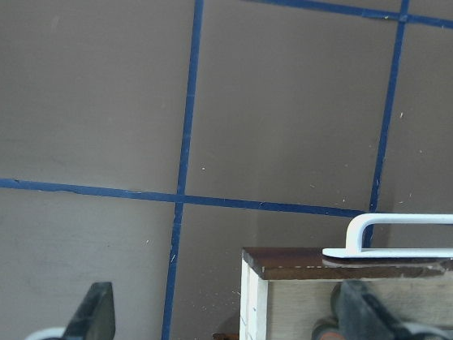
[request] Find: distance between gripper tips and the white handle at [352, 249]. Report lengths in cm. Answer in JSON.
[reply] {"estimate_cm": 18.4}
